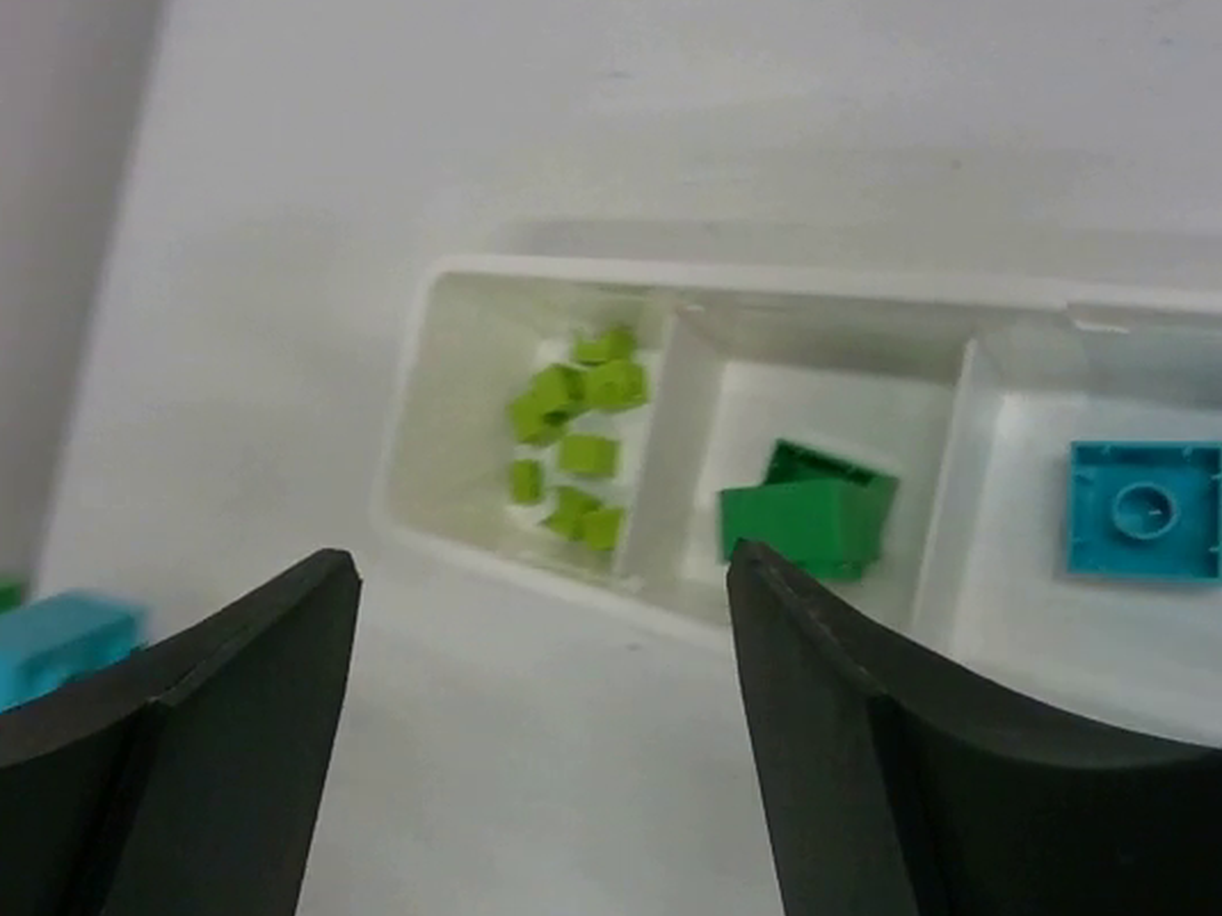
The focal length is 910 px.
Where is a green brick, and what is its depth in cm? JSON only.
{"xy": [585, 453], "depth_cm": 30.8}
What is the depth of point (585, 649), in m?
0.322
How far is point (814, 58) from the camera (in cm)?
29.8
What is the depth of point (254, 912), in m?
0.102
